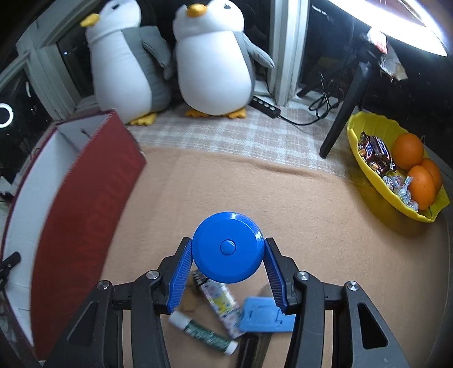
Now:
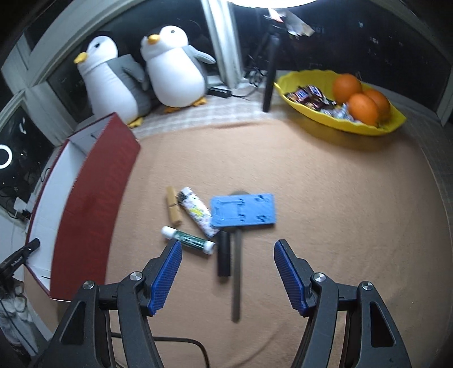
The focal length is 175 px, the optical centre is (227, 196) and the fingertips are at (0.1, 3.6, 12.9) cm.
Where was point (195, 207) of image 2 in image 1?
[218, 297]
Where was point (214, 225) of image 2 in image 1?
[243, 329]
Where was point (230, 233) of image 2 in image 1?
[258, 337]
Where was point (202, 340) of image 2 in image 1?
out of view
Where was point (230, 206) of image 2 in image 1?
[267, 311]
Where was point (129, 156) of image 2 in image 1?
[129, 175]
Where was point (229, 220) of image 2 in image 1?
[262, 326]
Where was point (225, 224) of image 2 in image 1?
[256, 330]
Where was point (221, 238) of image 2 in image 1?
[246, 340]
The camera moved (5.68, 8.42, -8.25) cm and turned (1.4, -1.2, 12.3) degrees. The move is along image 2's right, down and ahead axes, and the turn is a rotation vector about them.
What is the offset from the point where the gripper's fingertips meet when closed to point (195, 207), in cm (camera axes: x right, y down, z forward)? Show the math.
In image 1: (218, 297)
Lens distortion: too large to triangulate
Depth ≈ 22.5 cm
Right of the camera = (x - centre x) * depth / focal length = (195 - 227) * 22.5 / 175 = -4.1 cm
Down from the camera = (y - centre y) * depth / focal length = (207 - 196) * 22.5 / 175 = 1.4 cm
Offset = (right, down, depth) - fingertips = (-4.1, 1.4, 22.5) - (0.1, 3.6, 12.9) = (-4.2, -2.2, 9.6) cm
Is that point where the fingertips would close? no
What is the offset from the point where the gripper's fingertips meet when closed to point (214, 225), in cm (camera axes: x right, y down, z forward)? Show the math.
In image 1: (243, 329)
Lens distortion: too large to triangulate
Depth ≈ 20.3 cm
Right of the camera = (x - centre x) * depth / focal length = (214 - 227) * 20.3 / 175 = -1.5 cm
Down from the camera = (y - centre y) * depth / focal length = (225 - 196) * 20.3 / 175 = 3.4 cm
Offset = (right, down, depth) - fingertips = (-1.5, 3.4, 20.3) - (0.1, 3.6, 12.9) = (-1.6, -0.2, 7.4) cm
Is that point where the fingertips would close? no
